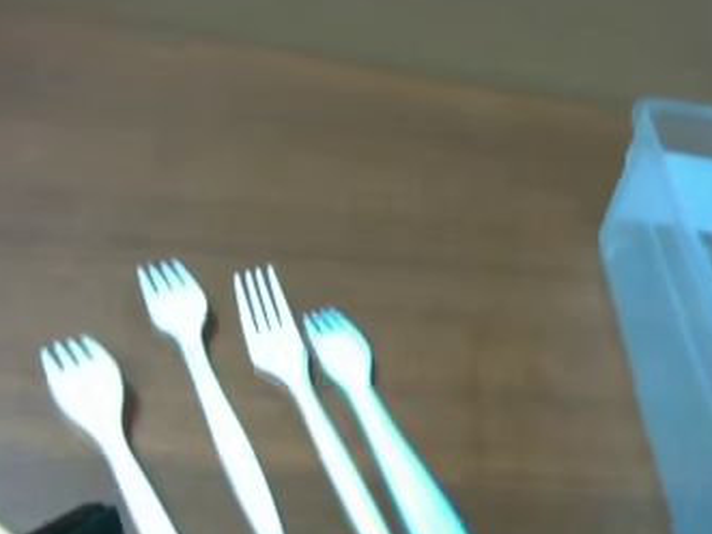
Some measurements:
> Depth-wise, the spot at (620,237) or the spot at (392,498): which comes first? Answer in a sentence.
Pretty sure it's the spot at (392,498).
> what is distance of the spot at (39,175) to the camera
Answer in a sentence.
The spot at (39,175) sits about 44.7cm away.
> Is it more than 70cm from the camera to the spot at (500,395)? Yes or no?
No
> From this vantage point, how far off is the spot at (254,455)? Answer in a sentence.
Its depth is about 31.9cm.
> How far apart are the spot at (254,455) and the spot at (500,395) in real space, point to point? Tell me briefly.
About 12.6cm apart.
